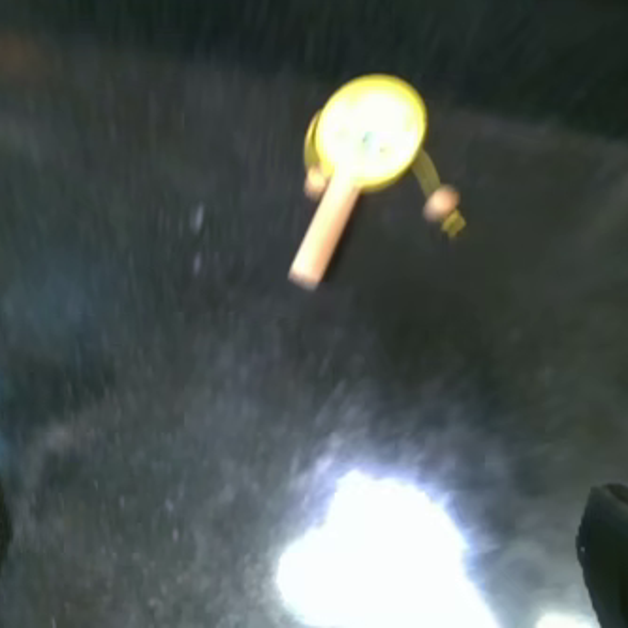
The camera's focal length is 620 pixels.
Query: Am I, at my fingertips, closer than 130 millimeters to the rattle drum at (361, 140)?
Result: No.
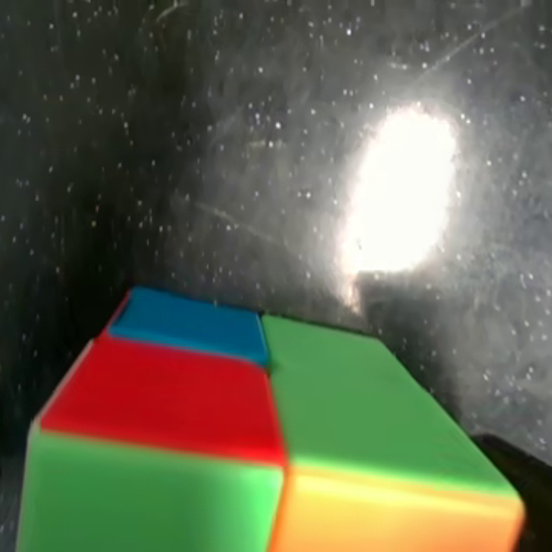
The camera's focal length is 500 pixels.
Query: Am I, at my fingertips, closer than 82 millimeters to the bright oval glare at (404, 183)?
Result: Yes.
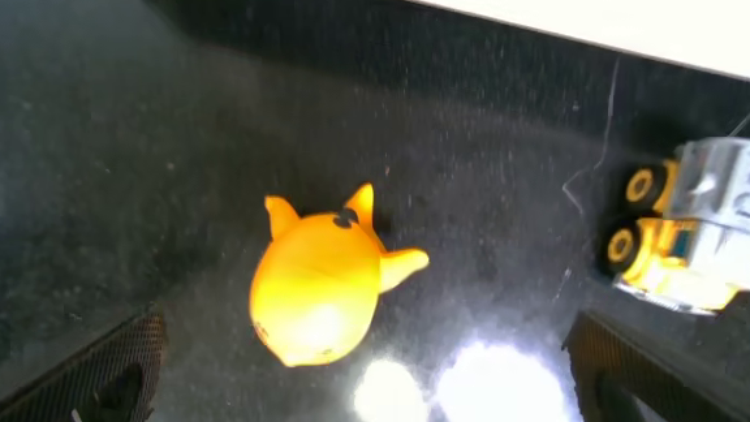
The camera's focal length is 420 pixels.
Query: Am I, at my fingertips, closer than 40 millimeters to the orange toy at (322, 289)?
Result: No.
